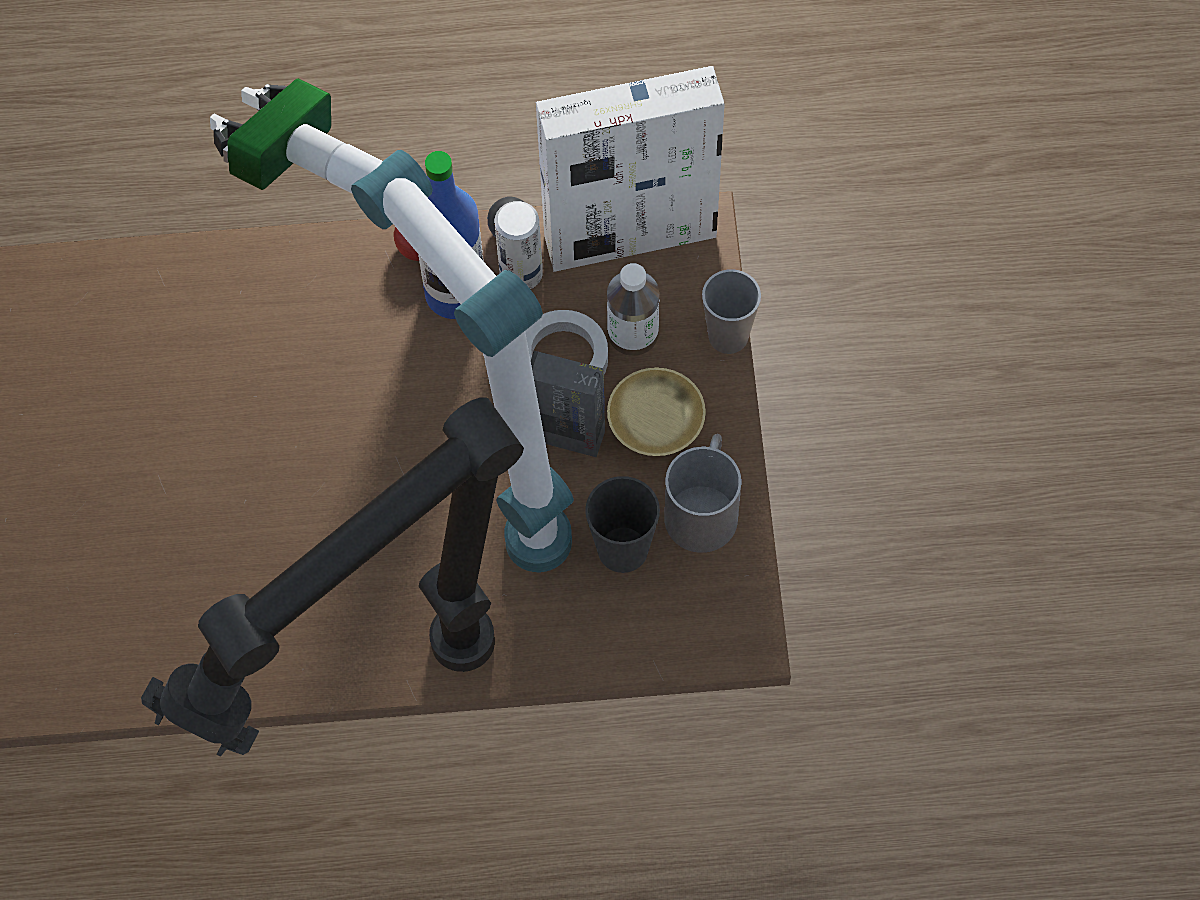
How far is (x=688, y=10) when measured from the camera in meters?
4.073

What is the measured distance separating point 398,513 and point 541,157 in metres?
0.642

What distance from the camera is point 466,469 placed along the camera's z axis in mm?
2419

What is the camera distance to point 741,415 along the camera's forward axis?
297.7 centimetres

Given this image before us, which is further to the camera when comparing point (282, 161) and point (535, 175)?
point (535, 175)

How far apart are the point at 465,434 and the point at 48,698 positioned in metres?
0.717

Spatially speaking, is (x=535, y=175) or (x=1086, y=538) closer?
(x=1086, y=538)

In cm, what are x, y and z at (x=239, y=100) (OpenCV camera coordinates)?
(-58.2, -56.4, 400.9)

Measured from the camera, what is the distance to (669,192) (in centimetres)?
295.6

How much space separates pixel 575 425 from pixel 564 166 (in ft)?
0.984

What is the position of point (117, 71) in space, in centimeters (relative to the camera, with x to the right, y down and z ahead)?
(-78.4, -61.5, 403.6)

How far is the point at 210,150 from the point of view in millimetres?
3970

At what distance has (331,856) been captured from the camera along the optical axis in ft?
11.400

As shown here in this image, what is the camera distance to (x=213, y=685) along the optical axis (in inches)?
96.63

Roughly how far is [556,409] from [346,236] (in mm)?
409

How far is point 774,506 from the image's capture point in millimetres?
3694

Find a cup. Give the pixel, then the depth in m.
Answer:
[730, 309], 3.010 m

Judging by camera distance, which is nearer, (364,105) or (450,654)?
(450,654)

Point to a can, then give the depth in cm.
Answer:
(519, 242), 294.0 cm
